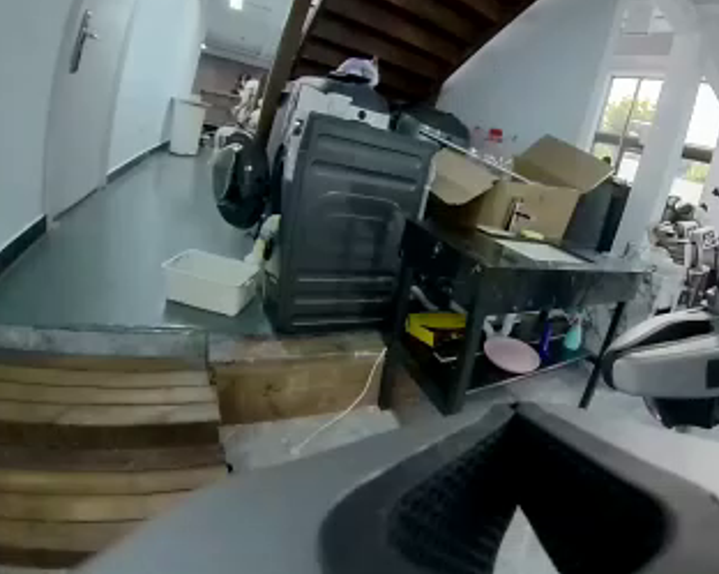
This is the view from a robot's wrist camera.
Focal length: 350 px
Seen from the camera, the white basket at pixel (215, 282) lies at a depth of 1.47m.
The vector from the white basket at pixel (215, 282) to the dark front-loading machine at pixel (339, 224) has a length of 0.56m.
How much farther the spot at pixel (572, 333) is than the spot at pixel (372, 167) from the camera: 0.25m.
In this image, the depth of the dark front-loading machine at pixel (339, 224) is roughly 1.34m.
In the comparison between the spot at pixel (425, 107) and the spot at pixel (307, 160), the closer to the camera is the spot at pixel (307, 160).
Looking at the spot at pixel (342, 351) and the spot at pixel (349, 93), the camera sits closer to the spot at pixel (342, 351).
Relative to the camera, the spot at pixel (600, 204) sits at a depth of 1.89m.
